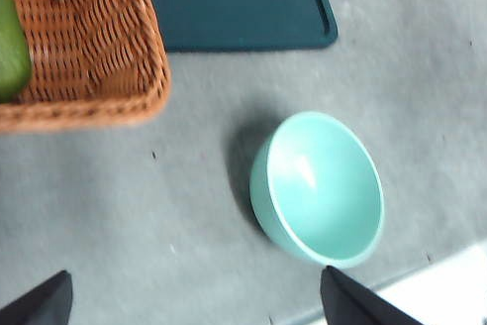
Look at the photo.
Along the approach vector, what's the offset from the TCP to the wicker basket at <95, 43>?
About 22.9 centimetres.
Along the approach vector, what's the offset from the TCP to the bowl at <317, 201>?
About 26.4 centimetres.
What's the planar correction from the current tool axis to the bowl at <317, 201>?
To line the gripper up with the bowl at <317, 201> in its own frame, it should move 10.6 centimetres right and 9.4 centimetres down.
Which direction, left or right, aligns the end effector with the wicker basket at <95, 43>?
Hmm, left.
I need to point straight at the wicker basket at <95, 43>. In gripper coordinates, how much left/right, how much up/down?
Move the gripper 7.5 centimetres left and 4.5 centimetres up.
